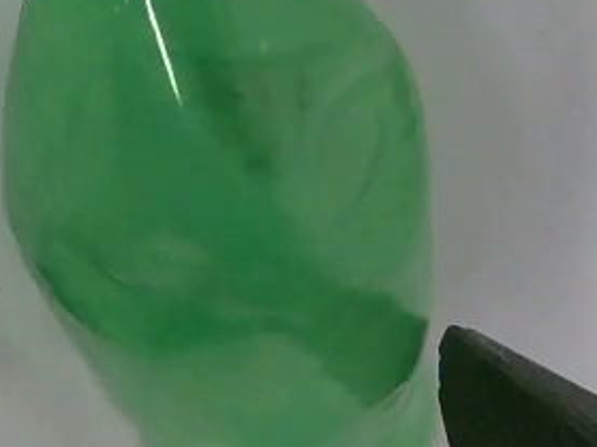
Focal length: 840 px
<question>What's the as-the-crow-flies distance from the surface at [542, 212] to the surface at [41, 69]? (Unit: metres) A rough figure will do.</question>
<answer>0.14 metres</answer>
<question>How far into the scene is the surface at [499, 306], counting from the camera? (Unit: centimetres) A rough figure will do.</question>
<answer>25 centimetres</answer>
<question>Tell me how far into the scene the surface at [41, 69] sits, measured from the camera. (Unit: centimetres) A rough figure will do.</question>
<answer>14 centimetres</answer>
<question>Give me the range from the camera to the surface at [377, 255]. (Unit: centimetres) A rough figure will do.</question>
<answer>19 centimetres</answer>
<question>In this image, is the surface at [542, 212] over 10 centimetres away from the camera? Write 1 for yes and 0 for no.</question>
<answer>1</answer>
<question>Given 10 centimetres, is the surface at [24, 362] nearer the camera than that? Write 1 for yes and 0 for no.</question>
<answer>0</answer>
